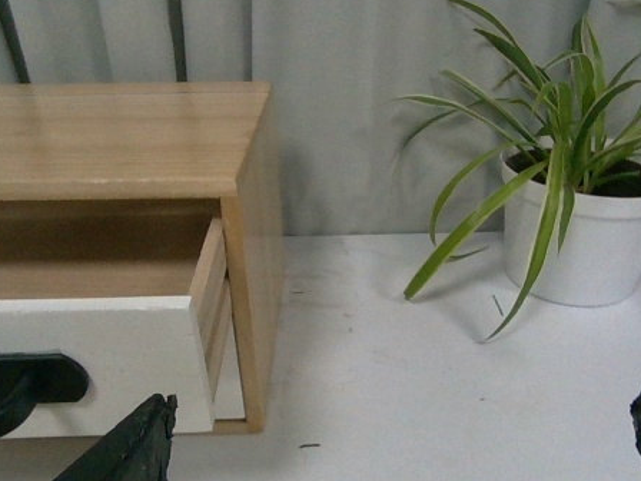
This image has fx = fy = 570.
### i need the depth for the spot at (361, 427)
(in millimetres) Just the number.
440

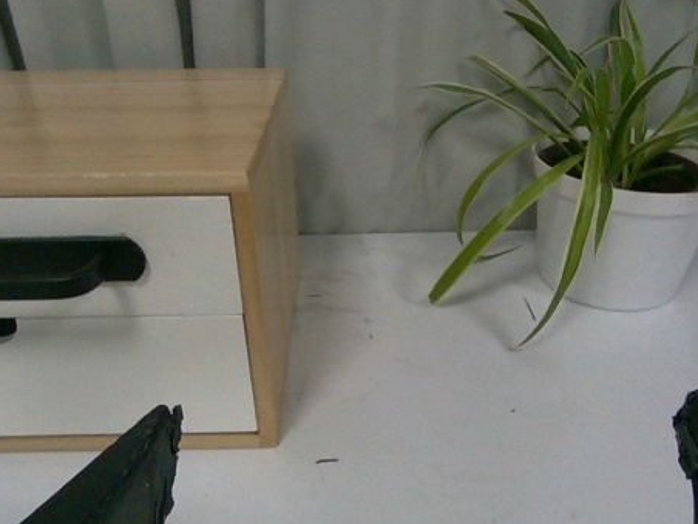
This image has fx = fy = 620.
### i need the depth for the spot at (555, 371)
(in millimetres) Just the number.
510

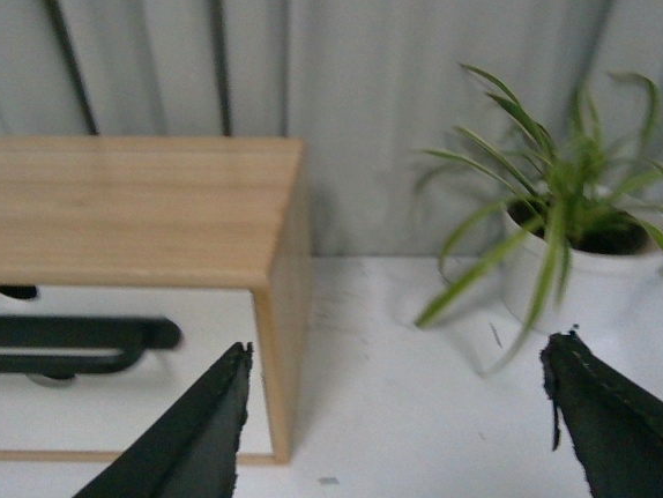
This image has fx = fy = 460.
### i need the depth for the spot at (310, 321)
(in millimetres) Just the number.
571

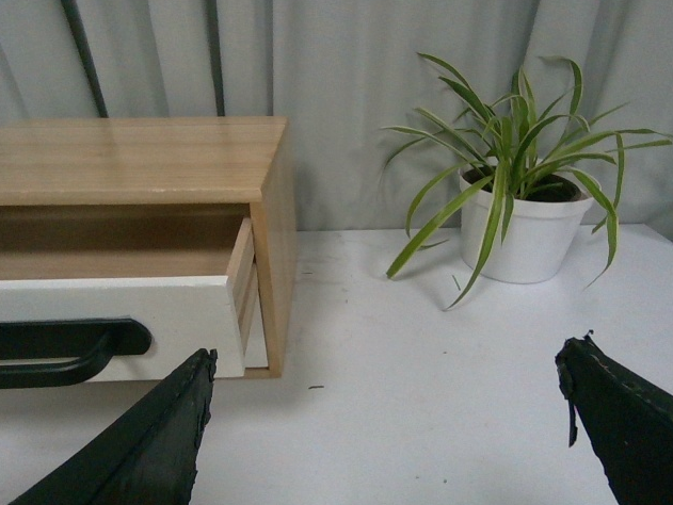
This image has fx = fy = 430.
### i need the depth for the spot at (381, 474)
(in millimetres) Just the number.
349

